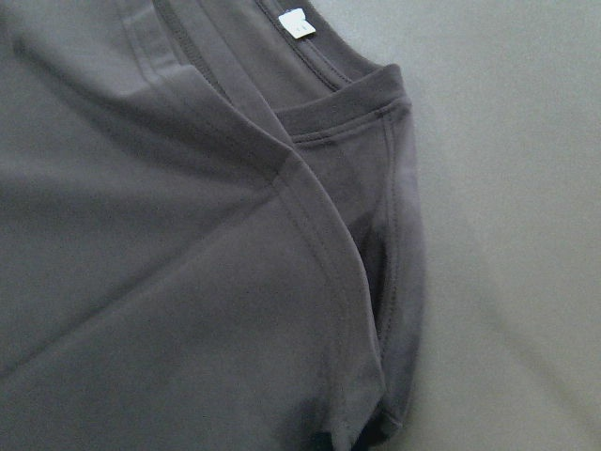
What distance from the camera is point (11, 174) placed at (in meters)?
0.225

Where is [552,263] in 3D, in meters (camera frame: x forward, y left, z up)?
(0.176, -0.102, -0.016)

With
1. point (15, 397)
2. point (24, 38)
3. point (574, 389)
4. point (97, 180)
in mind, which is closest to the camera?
point (574, 389)

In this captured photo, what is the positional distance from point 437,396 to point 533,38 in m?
0.174

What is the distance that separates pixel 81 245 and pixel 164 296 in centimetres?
5.1

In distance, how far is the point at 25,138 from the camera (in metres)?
0.231

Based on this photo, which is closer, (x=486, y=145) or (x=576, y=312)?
(x=576, y=312)

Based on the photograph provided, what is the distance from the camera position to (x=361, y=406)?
165 mm

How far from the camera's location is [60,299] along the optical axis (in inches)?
7.83

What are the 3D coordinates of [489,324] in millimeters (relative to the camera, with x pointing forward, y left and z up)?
(172, -74, -40)

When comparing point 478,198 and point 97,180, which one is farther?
point 97,180

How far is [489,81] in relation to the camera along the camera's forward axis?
0.207 m

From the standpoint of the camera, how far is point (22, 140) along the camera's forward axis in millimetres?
231

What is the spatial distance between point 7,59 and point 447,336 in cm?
27.9

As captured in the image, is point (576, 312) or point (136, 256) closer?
point (576, 312)

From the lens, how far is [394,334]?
175 mm

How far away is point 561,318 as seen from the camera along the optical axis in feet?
0.555

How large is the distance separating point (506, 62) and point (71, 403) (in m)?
0.250

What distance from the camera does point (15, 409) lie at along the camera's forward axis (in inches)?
7.30

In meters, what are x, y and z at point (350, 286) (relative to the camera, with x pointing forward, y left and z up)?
(0.183, -0.021, -0.026)

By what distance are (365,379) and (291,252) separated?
0.199 feet

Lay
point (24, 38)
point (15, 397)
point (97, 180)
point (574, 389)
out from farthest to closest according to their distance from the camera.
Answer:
point (24, 38) → point (97, 180) → point (15, 397) → point (574, 389)

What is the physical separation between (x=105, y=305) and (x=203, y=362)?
0.053m
